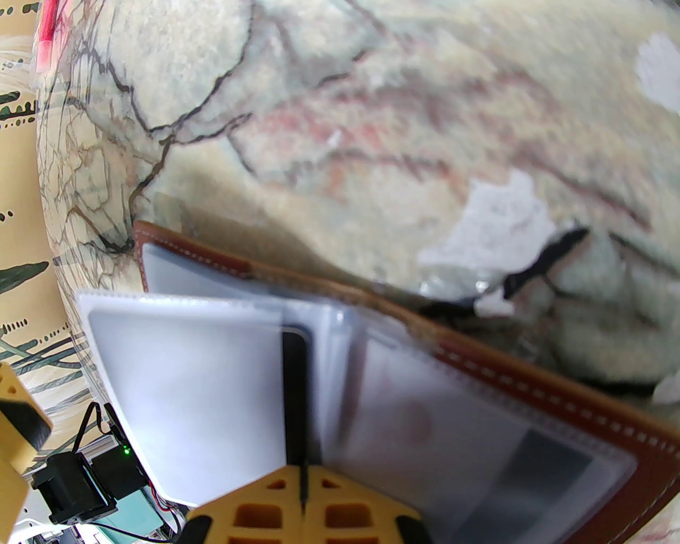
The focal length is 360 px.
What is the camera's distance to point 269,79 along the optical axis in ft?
0.214

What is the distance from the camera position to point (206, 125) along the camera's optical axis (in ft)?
0.275

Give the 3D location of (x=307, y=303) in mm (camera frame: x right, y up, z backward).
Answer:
(0, -5, -67)

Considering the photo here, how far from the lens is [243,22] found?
64mm

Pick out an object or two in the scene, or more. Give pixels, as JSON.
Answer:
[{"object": "crumpled clear wrapper", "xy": [457, 289]}]

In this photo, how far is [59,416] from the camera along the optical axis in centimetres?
53.6

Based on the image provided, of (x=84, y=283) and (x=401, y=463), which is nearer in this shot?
(x=401, y=463)

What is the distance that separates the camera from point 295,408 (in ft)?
0.253

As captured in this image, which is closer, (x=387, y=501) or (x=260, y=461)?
(x=387, y=501)

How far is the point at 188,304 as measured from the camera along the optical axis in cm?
6.9

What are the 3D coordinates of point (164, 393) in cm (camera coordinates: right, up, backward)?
(-3.6, -3.0, -8.1)

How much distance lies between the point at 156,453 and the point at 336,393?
69mm

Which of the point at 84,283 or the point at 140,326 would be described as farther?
the point at 84,283

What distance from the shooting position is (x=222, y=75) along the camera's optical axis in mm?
74

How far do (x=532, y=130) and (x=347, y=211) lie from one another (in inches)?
1.41

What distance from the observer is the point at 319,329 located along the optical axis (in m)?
0.067

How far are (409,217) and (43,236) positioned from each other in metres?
0.608

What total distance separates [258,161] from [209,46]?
37mm
